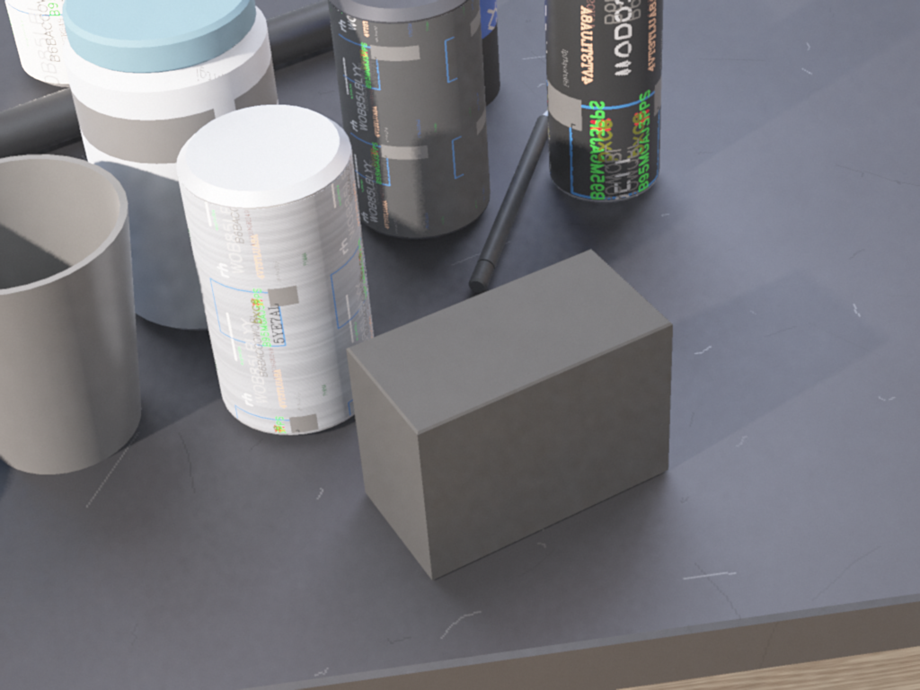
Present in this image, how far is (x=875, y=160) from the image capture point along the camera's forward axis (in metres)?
0.816

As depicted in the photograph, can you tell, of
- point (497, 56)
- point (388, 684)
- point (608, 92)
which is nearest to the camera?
point (388, 684)

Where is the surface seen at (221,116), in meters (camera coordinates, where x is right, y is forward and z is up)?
(-0.092, 0.653, 0.088)

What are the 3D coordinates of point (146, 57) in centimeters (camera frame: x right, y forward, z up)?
(-12.1, 65.4, 11.1)

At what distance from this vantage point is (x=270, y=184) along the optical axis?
616mm

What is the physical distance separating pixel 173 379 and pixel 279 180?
0.463 feet

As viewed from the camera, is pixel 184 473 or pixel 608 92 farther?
pixel 608 92

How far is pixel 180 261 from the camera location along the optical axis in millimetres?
715

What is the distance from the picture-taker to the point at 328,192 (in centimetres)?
62.3

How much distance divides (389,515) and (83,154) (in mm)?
315

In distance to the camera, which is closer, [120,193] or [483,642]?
[483,642]

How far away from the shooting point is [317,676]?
23.50 inches

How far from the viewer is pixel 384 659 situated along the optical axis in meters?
0.601

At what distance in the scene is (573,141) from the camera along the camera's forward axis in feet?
2.558

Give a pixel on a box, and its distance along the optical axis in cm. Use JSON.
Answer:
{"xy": [512, 410], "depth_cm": 59.7}

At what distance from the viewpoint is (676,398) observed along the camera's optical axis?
0.696 meters

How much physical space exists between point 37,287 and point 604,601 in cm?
23.5

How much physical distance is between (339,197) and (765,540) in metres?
0.205
